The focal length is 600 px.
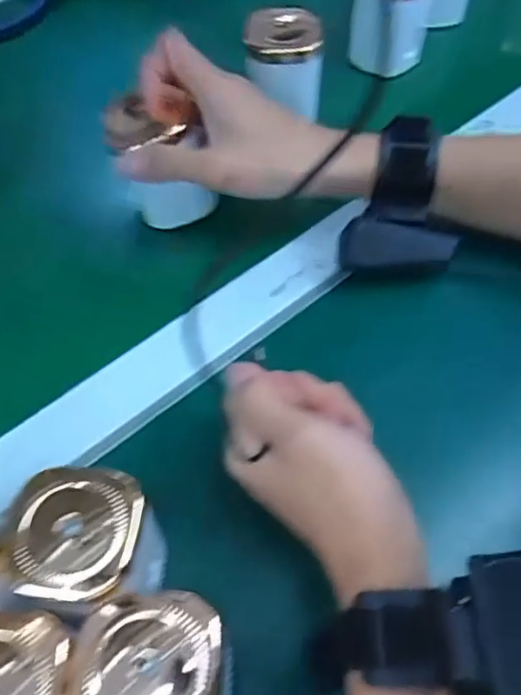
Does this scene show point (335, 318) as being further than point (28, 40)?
No

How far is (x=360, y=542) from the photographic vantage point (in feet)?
0.78

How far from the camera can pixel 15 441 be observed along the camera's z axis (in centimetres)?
33.5

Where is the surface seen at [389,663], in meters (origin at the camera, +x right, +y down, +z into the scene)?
(0.048, 0.119, 0.218)

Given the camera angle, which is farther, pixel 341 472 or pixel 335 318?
pixel 335 318

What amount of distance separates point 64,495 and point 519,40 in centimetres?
69.2

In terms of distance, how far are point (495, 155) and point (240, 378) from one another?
0.21 meters

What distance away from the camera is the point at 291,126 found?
373 mm

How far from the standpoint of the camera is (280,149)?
362mm

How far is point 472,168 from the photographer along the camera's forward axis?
36.9cm

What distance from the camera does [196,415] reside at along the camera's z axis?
0.36 m

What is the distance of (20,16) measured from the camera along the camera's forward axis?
0.60m

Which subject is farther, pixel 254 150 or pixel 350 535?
pixel 254 150

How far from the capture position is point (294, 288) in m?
0.39

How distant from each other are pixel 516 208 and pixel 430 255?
0.06m

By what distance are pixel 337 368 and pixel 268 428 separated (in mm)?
147

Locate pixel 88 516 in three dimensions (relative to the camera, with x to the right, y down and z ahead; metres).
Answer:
(-0.070, 0.070, 0.241)

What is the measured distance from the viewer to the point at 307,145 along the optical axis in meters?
0.37

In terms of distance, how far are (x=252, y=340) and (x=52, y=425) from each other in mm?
128

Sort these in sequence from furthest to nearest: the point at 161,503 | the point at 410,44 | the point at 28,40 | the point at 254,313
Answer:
the point at 28,40 → the point at 410,44 → the point at 254,313 → the point at 161,503

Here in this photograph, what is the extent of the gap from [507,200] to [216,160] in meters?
0.18

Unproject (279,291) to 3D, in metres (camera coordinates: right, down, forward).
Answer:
(0.012, -0.034, 0.389)

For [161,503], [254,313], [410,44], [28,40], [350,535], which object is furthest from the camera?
[28,40]
